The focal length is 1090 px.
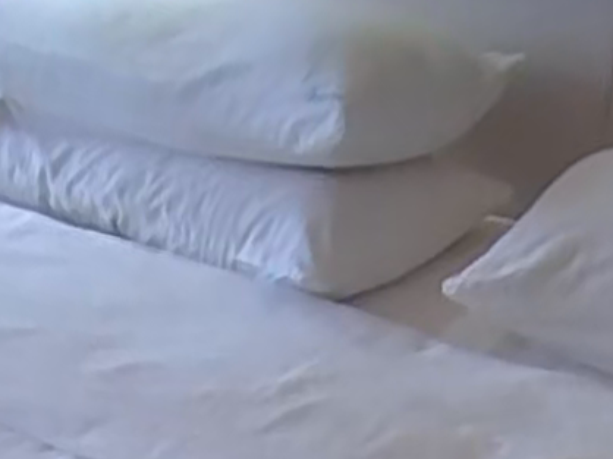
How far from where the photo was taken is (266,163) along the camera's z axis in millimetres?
1313

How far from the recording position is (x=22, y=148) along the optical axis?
1519 millimetres

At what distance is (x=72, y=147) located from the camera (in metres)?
1.524

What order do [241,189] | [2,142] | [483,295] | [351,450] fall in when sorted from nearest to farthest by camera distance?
[351,450]
[483,295]
[241,189]
[2,142]

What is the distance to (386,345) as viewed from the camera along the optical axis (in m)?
1.085

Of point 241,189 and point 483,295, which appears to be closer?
point 483,295

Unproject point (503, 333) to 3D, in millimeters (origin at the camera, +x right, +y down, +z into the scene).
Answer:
(211, 112, 1169)

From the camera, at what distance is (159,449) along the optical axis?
91.3cm

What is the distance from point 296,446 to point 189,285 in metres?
0.355

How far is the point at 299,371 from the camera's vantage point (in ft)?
3.361

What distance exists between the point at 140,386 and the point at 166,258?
33.8cm

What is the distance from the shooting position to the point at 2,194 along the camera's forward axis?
1.534m

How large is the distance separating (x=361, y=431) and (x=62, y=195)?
2.230ft

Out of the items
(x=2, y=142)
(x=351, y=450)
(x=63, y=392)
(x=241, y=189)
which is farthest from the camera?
(x=2, y=142)

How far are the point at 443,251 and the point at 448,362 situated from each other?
47.2 centimetres

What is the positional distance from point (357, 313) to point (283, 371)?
15.3cm

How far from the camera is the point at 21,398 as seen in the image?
100.2 cm

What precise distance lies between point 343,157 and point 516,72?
34.8 centimetres

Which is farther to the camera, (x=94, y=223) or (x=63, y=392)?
(x=94, y=223)

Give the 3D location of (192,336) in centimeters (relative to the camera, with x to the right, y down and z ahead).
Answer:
(-11.4, 10.7, 108.5)

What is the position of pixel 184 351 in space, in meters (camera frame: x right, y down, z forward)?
(-0.120, 0.119, 1.059)

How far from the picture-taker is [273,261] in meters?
1.228

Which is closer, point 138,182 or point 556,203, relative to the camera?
point 556,203
